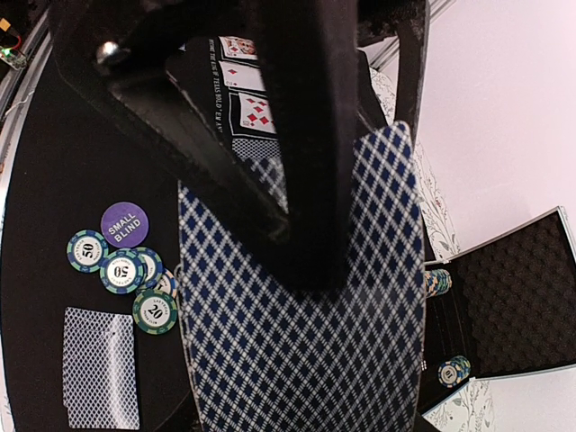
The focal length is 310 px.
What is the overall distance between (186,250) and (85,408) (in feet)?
0.77

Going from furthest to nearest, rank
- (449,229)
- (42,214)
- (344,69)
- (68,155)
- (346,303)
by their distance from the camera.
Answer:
1. (449,229)
2. (68,155)
3. (42,214)
4. (346,303)
5. (344,69)

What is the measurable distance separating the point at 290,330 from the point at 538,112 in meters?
0.59

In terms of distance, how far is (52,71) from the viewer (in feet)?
0.88

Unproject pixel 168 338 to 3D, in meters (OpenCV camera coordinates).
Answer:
(-0.105, 0.108, 0.237)

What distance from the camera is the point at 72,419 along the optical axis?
16.2cm

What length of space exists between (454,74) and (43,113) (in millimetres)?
716

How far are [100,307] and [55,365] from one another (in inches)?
2.64

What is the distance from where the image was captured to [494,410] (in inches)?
16.38

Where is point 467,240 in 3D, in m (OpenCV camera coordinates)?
(0.349, 0.052, 0.531)

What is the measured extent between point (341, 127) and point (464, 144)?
0.62 meters

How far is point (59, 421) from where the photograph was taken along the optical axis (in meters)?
0.16

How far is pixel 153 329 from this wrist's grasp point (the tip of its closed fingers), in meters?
0.19

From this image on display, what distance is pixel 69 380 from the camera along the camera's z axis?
0.17 meters

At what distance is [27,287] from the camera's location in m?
0.19

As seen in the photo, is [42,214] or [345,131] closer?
[345,131]

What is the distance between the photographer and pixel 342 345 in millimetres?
60

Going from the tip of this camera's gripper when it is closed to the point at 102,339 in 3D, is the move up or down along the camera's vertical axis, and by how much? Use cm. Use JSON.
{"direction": "down", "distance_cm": 5.2}

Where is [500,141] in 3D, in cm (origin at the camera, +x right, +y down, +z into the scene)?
(39.5, -13.6, 46.9)

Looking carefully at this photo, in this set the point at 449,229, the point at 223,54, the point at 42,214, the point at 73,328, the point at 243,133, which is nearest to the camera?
the point at 73,328

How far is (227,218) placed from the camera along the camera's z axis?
0.06 meters

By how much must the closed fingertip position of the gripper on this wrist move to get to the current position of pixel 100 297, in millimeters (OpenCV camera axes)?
(-164, 19, 128)

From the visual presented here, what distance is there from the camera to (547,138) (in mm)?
386

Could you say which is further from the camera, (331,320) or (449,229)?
(449,229)

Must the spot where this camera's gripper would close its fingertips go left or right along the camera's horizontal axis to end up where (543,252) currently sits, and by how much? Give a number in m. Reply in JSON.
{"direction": "right", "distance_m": 0.326}

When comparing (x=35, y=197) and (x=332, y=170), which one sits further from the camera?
(x=35, y=197)

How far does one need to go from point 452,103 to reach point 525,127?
17.5 centimetres
